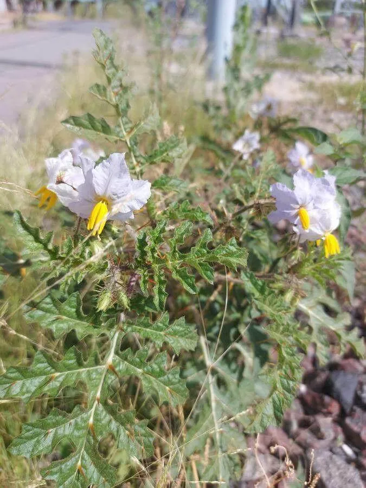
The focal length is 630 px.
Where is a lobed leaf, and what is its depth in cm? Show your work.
Pixel: (62, 316)
Endpoints: (26, 307), (101, 329)
Span in pixels = sqrt((101 - 26)**2 + (329 - 307)**2) = 78 px
Real span ~ 4.2 cm
Distance = focal length * real span / span in pixels = 630 * 4.2 / 78 = 33.9 cm
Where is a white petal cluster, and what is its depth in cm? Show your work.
Pixel: (94, 187)
Endpoints: (49, 177), (146, 200)
Span in pixels = sqrt((146 - 49)**2 + (200 - 177)**2) = 100 px
Real span ~ 5.2 cm
Distance = focal length * real span / span in pixels = 630 * 5.2 / 100 = 32.8 cm
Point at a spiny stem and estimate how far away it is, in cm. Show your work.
Pixel: (98, 390)
Endpoints: (74, 476), (121, 314)
Span in pixels = sqrt((121 - 74)**2 + (476 - 314)**2) = 169 px
Real span ~ 9.0 cm
Distance = focal length * real span / span in pixels = 630 * 9.0 / 169 = 33.6 cm
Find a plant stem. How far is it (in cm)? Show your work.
Pixel: (212, 404)
Endpoints: (203, 335), (222, 480)
Span in pixels = sqrt((222 - 203)**2 + (480 - 335)**2) = 146 px
Real span ~ 9.3 cm
Distance = focal length * real span / span in pixels = 630 * 9.3 / 146 = 40.1 cm
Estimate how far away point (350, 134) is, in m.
0.451
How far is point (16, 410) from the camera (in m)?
0.392
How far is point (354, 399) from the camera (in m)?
0.457
